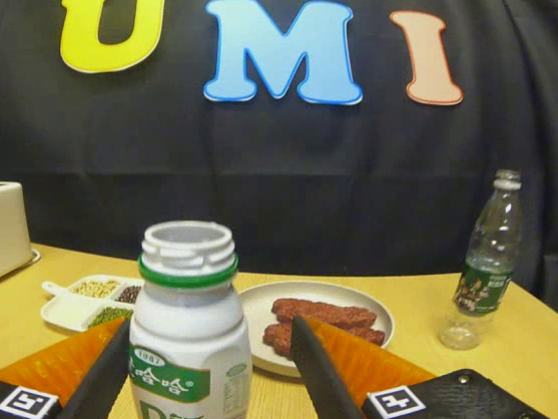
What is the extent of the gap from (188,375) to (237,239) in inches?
23.10

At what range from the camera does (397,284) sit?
511 millimetres

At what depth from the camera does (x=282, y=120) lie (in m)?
0.654

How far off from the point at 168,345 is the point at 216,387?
0.095 ft

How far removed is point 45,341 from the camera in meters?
0.256

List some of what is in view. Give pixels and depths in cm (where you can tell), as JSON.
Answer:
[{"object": "green label", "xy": [488, 264], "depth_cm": 27.3}, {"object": "pale wooden counter", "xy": [530, 364]}]

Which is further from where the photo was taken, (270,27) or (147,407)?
(270,27)

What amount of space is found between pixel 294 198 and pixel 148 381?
590mm

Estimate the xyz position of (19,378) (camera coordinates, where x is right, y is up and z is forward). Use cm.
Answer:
(-8.0, -6.6, 6.8)

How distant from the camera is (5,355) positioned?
0.209 m

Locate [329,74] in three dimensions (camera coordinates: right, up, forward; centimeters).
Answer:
(11.8, 32.5, 64.5)

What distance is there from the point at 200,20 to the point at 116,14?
0.223 meters

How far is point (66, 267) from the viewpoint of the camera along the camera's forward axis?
0.468 m

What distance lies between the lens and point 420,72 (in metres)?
0.653

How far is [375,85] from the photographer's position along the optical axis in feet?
2.147

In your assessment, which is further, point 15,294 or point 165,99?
point 165,99

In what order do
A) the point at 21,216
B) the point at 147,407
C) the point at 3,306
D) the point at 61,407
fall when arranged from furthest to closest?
the point at 21,216
the point at 3,306
the point at 147,407
the point at 61,407

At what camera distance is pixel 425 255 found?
0.720 m
